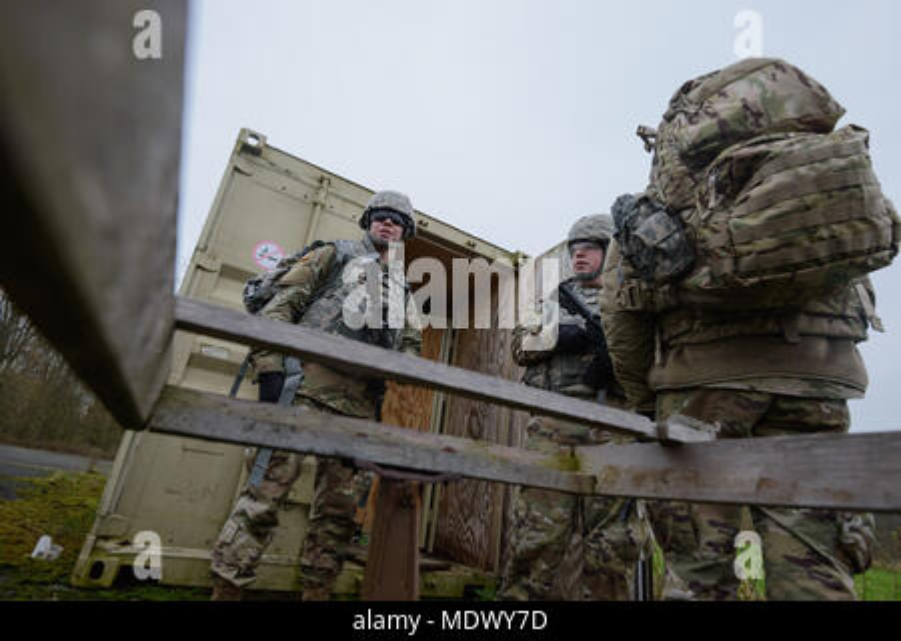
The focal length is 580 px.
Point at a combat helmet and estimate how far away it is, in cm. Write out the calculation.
Pixel: (391, 205)
Edge pixels: (367, 203), (415, 221)
Apparent size = √((415 − 367)² + (221 − 203)²) = 51 px
True size ≈ 26.2 cm
Depth = focal length × true size ÷ apparent size = 580 × 26.2 ÷ 51 = 298.0 cm
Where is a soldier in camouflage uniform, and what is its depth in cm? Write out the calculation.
Pixel: (323, 393)
Edge pixels: (239, 597), (379, 193)
Apparent size = √((379 − 239)² + (597 − 193)²) = 428 px
True size ≈ 180.6 cm
Depth = focal length × true size ÷ apparent size = 580 × 180.6 ÷ 428 = 244.7 cm
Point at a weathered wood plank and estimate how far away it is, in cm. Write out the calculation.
Pixel: (409, 369)
Edge pixels: (177, 313), (709, 437)
Apparent size = √((709 − 177)² + (437 − 313)²) = 546 px
True size ≈ 111.3 cm
Depth = focal length × true size ÷ apparent size = 580 × 111.3 ÷ 546 = 118.2 cm
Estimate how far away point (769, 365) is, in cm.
159.6
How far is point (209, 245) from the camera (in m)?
2.812
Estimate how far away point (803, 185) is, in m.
1.505
